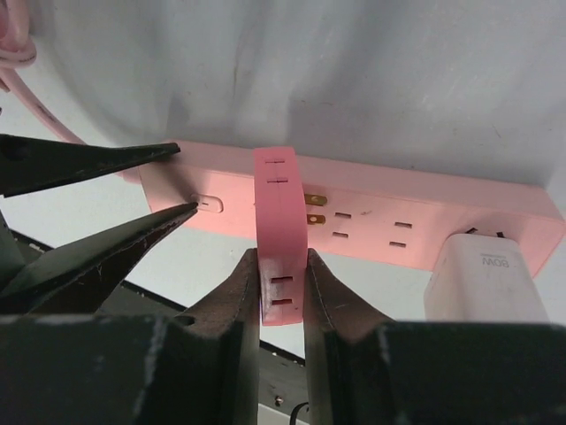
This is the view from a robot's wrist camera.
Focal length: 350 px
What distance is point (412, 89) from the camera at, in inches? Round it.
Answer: Depth: 6 in.
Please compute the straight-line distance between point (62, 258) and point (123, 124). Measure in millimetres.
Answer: About 94 mm.
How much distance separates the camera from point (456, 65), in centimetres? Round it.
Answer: The camera is 14 cm from point (456, 65).
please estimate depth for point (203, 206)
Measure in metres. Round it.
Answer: That's 0.19 m.
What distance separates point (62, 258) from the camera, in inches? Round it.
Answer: Looks like 5 in.
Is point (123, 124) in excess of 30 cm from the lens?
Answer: nope
